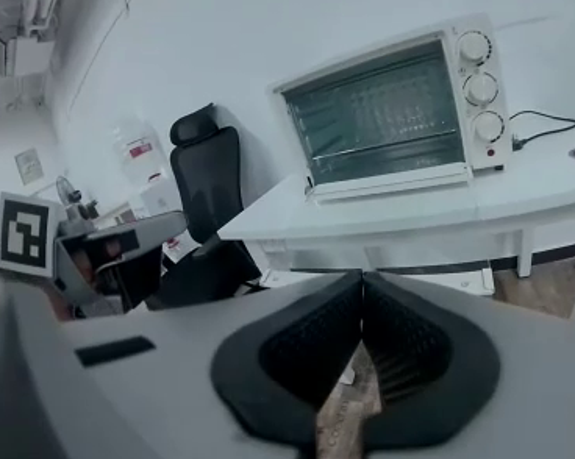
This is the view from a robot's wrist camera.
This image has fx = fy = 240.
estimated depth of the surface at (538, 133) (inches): 12
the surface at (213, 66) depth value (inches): 41
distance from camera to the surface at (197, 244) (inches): 62
